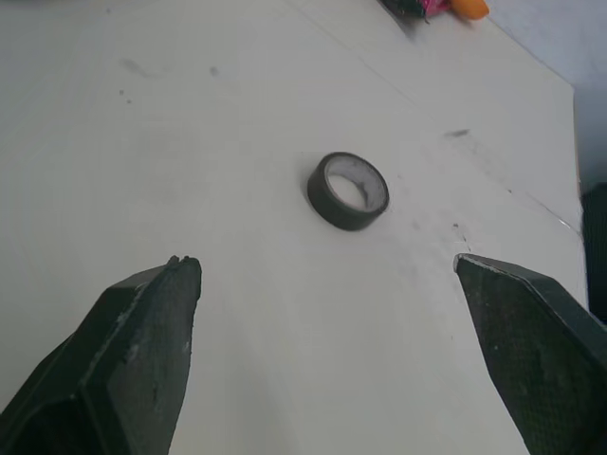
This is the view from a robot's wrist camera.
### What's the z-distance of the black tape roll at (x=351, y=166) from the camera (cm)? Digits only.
24.1

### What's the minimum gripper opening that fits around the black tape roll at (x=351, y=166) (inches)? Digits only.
1.8

